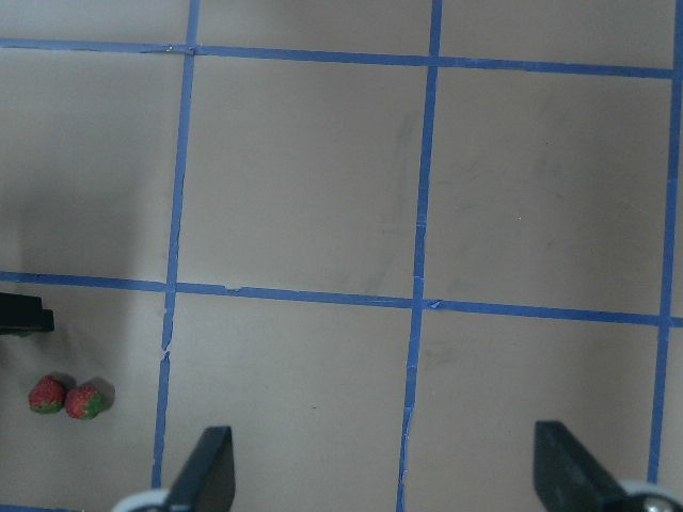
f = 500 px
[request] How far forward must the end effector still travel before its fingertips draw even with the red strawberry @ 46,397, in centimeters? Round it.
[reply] 30 centimeters
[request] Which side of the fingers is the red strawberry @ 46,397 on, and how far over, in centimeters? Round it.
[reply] Left: 30 centimeters
